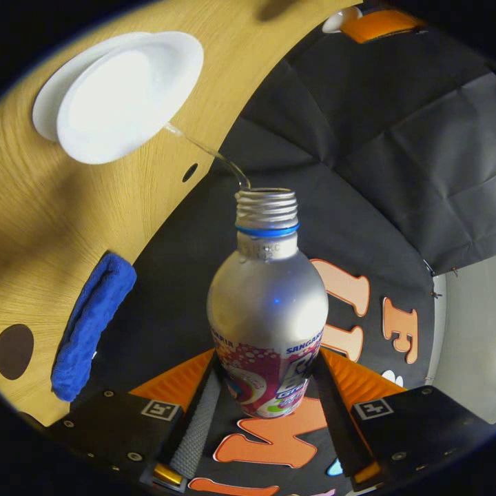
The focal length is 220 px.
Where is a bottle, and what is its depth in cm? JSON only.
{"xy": [267, 295], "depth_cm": 8.7}
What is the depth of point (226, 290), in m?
0.094
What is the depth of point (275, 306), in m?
0.086
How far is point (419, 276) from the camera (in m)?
1.080
